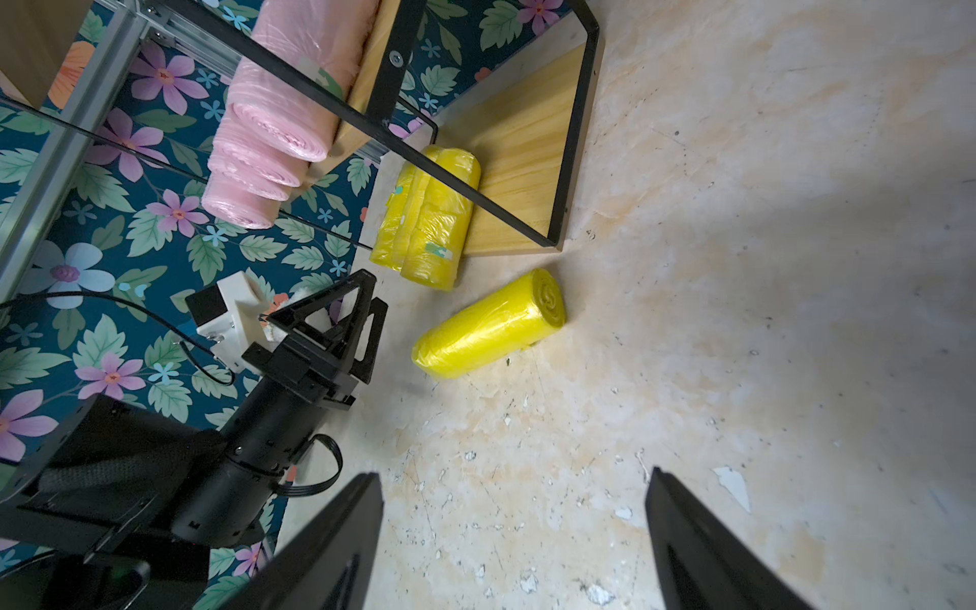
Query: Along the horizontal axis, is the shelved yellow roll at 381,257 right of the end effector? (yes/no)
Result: No.
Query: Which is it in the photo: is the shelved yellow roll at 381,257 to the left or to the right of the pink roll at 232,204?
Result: Right.
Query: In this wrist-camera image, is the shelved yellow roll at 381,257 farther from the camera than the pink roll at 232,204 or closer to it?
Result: Farther.
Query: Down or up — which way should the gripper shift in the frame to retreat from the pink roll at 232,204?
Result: Down.
